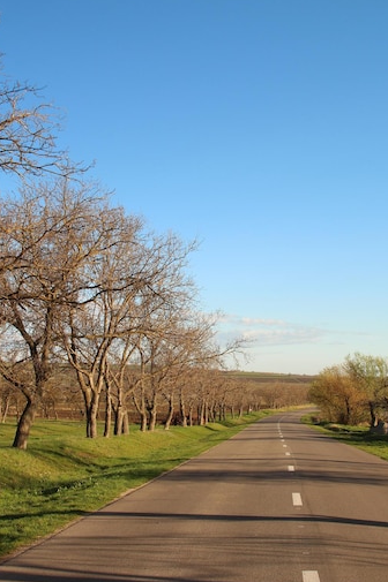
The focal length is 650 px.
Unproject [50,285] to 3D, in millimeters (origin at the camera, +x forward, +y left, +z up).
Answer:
(14708, 3257, 129)

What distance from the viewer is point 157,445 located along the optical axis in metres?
38.6

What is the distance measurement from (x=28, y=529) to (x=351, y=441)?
3411 cm

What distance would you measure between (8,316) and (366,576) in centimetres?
1275

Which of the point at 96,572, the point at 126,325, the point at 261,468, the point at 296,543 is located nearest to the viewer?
the point at 96,572

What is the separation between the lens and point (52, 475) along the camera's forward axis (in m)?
21.2

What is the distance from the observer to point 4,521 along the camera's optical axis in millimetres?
11234

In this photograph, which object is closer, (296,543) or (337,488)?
(296,543)

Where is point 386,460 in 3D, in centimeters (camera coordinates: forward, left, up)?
(2534, -760, -672)

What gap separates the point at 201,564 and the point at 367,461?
59.5ft

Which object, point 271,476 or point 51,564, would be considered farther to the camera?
point 271,476

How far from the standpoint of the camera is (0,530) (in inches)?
393

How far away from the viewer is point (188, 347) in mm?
29845

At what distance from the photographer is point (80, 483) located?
689 inches

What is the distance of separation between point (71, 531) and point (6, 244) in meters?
5.54

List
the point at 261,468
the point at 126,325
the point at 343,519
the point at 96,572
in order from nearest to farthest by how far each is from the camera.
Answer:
1. the point at 96,572
2. the point at 343,519
3. the point at 261,468
4. the point at 126,325

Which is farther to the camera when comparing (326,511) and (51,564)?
(326,511)

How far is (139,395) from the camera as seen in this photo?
157ft

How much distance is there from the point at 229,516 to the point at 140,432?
99.5 feet

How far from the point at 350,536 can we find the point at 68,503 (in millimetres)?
6187

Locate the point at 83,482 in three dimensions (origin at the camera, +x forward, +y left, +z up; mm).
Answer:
(17739, 3015, -5247)

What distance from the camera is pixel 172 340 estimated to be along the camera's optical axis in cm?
2423

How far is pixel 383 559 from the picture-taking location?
7.72 metres
